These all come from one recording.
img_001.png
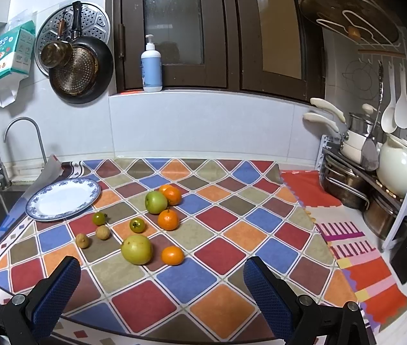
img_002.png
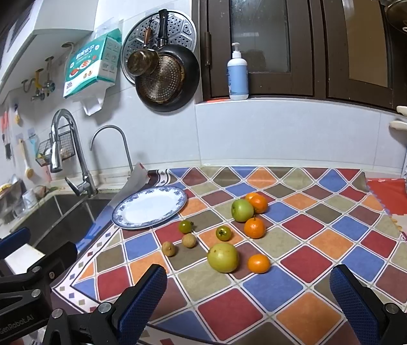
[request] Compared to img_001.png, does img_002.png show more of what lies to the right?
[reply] no
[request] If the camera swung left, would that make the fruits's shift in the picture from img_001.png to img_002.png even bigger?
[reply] yes
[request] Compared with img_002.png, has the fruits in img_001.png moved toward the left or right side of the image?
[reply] left
